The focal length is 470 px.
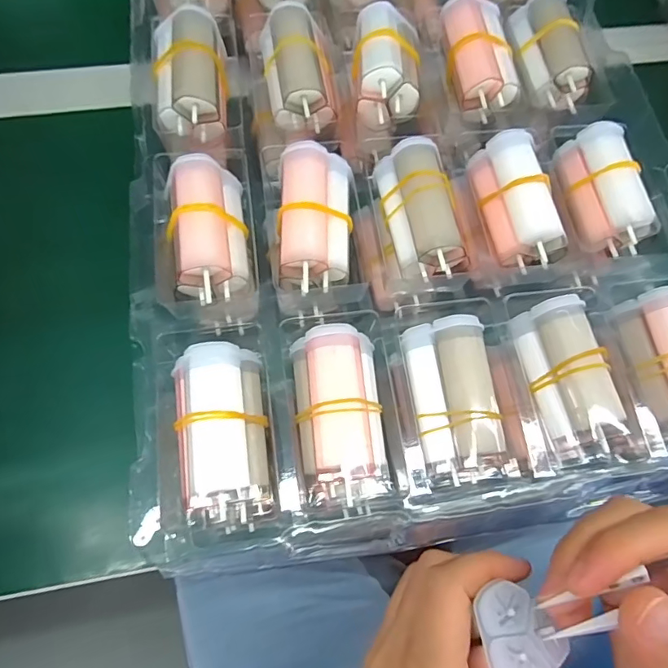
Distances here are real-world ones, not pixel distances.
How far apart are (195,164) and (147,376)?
102 millimetres

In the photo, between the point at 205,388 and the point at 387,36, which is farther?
the point at 387,36

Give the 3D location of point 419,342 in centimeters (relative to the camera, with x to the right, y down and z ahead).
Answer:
(3.9, 0.5, 20.7)

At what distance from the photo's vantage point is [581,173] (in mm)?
252

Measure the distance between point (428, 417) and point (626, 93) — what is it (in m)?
0.226

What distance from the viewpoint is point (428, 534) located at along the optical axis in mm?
204

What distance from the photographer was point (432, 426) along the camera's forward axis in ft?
0.644

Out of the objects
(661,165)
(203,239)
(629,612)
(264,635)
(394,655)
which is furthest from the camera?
(264,635)

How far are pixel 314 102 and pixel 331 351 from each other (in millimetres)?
148

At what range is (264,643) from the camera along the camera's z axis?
330mm

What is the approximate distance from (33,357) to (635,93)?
0.397 meters

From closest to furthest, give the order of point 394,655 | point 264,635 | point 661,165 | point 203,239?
point 394,655, point 203,239, point 661,165, point 264,635

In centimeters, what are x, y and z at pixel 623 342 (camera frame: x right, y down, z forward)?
(14.1, 0.5, 22.4)

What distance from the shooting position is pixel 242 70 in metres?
0.326

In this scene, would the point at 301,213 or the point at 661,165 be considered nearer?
the point at 301,213

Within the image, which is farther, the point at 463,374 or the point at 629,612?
the point at 463,374

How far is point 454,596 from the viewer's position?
0.169 meters

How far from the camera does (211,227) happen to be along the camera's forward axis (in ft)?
0.726

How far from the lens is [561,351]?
0.670 feet

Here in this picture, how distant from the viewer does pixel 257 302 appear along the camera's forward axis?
0.866ft

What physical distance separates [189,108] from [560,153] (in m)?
0.198

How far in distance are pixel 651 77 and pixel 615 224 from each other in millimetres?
245

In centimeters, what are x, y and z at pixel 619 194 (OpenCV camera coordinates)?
(14.3, -6.8, 23.5)
